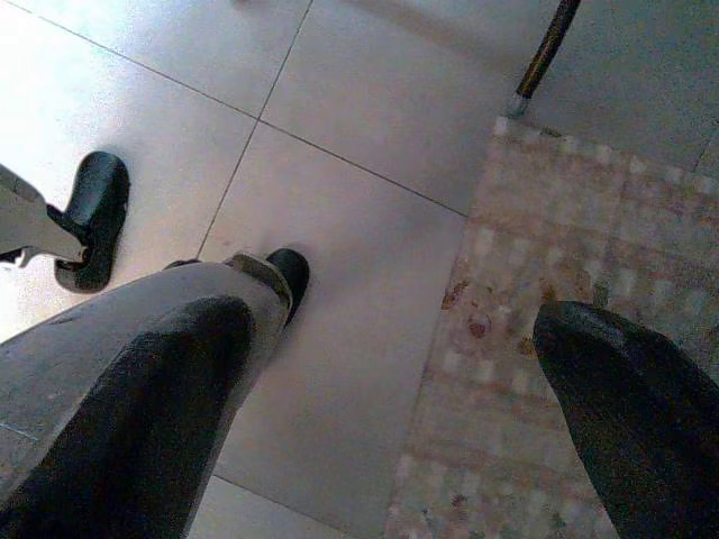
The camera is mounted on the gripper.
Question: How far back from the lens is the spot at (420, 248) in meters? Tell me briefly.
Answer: About 0.618 m.

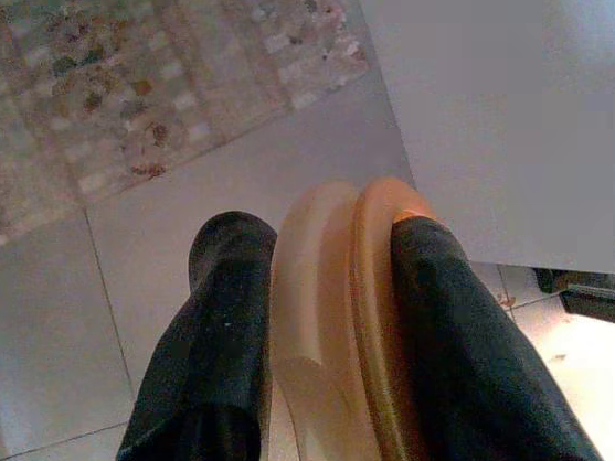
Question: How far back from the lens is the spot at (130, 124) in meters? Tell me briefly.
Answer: About 0.643 m.

